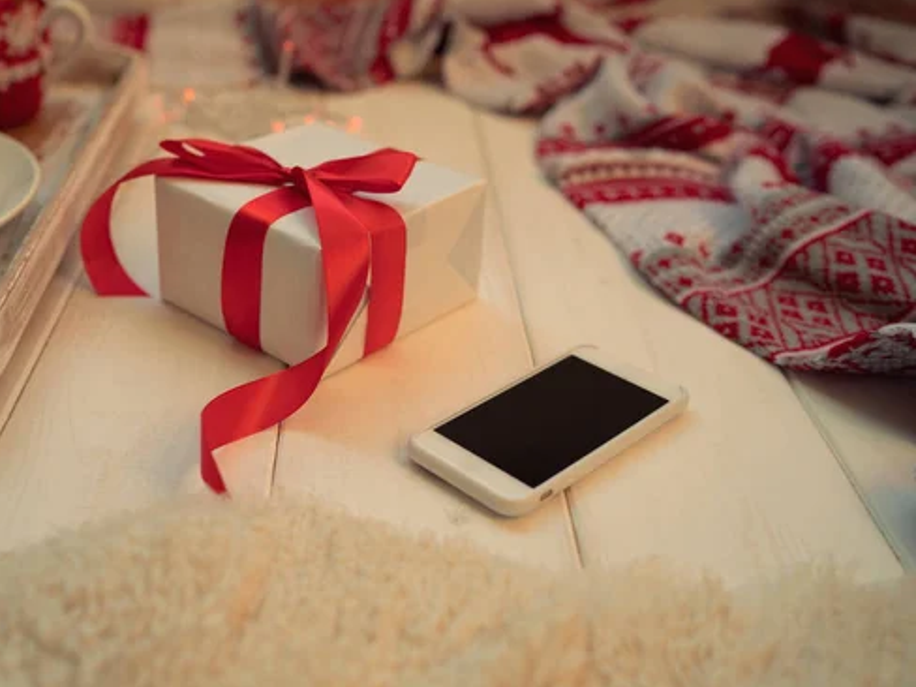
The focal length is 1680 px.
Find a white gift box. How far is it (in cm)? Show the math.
Position in the image: (291, 246)
Endpoints: (111, 239), (479, 246)
Size in the image = √((479 - 111)² + (246 - 239)²) = 368 px
Real size ≈ 19.7 cm
Depth = focal length × real size / size in the image = 1680 × 19.7 / 368 = 89.9 cm
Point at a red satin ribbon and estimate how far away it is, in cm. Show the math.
Position in the image: (243, 267)
Endpoints: (201, 473), (378, 151)
Size in the image = √((378 - 201)² + (473 - 151)²) = 367 px
Real size ≈ 18.9 cm
Depth = focal length × real size / size in the image = 1680 × 18.9 / 367 = 86.5 cm
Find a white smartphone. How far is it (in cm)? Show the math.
Position in the image: (547, 430)
Endpoints: (432, 472), (676, 385)
Size in the image = √((676 - 432)² + (472 - 385)²) = 259 px
Real size ≈ 12.6 cm
Depth = focal length × real size / size in the image = 1680 × 12.6 / 259 = 81.7 cm
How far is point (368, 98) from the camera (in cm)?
132.2
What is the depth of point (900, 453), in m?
0.85
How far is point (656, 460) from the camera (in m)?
0.83
